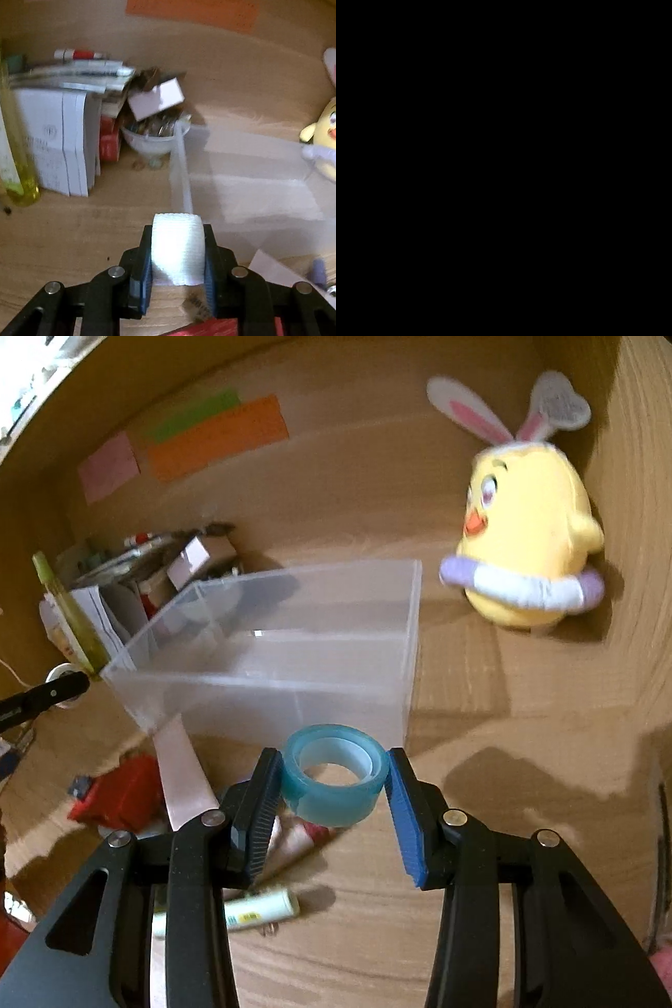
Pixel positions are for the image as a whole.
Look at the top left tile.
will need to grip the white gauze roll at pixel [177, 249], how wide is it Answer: about 25 mm
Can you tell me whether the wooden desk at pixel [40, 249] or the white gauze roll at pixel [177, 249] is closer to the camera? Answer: the white gauze roll
